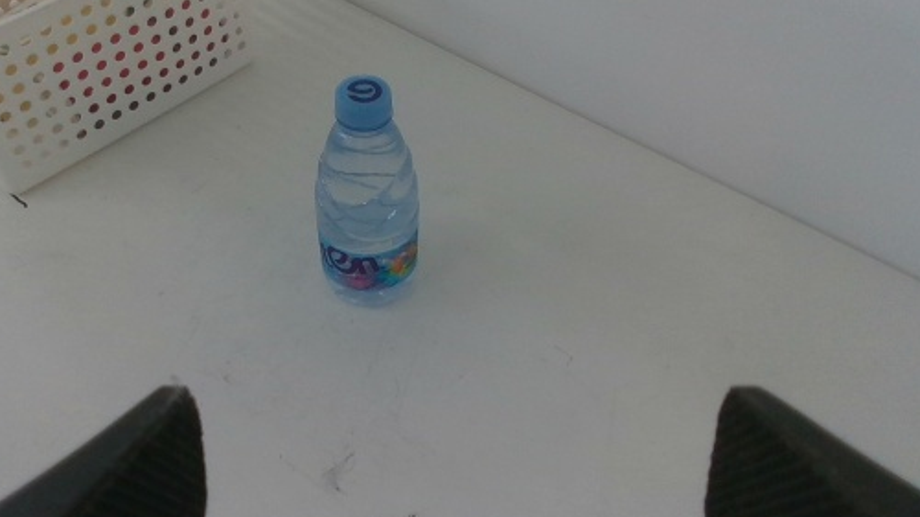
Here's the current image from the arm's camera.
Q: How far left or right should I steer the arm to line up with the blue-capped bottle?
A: 34 mm to the left
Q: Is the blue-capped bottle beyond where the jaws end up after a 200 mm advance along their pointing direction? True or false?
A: True
